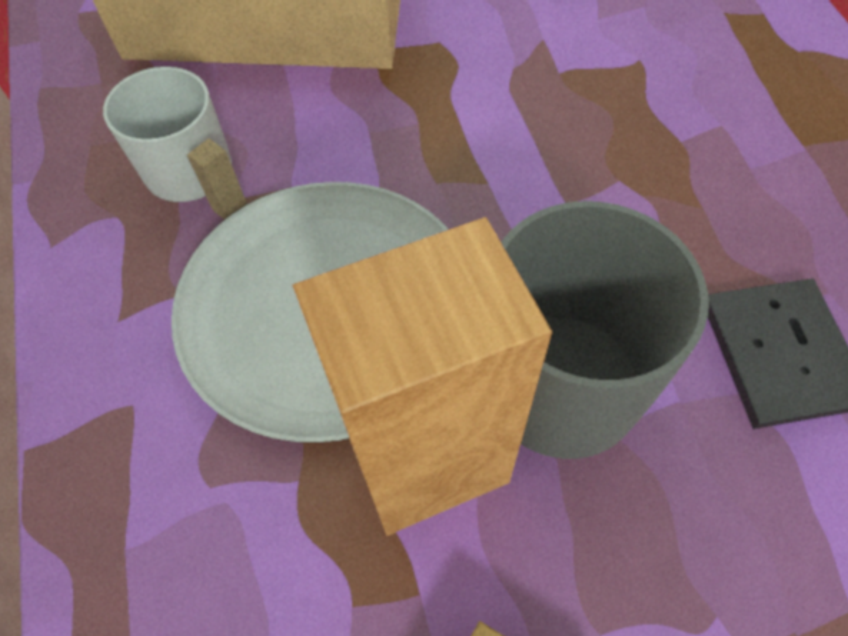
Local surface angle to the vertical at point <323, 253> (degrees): 90
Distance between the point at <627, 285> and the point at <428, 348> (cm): 17.8
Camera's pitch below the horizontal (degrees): 60
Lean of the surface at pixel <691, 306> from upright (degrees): 0
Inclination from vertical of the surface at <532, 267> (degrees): 1
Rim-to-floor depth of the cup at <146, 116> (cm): 5.2
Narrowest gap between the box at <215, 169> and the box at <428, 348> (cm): 17.4
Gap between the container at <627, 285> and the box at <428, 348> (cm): 0.5
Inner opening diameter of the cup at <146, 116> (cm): 5.7
